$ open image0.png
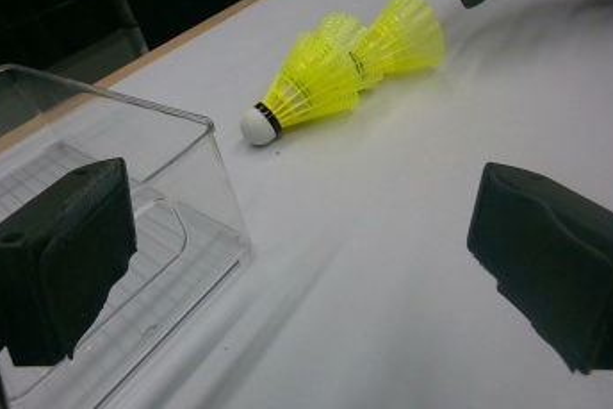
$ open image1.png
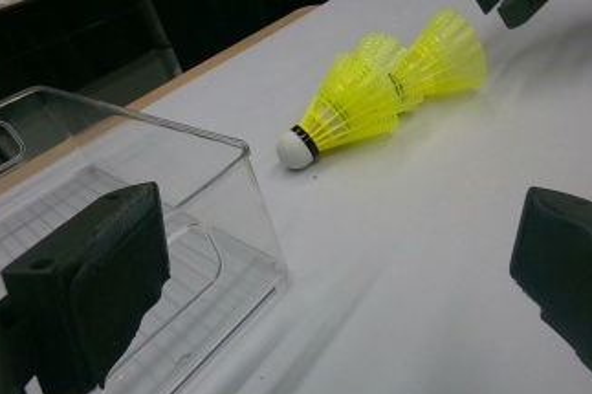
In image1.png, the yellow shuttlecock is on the right.
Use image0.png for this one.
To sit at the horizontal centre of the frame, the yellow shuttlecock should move left.
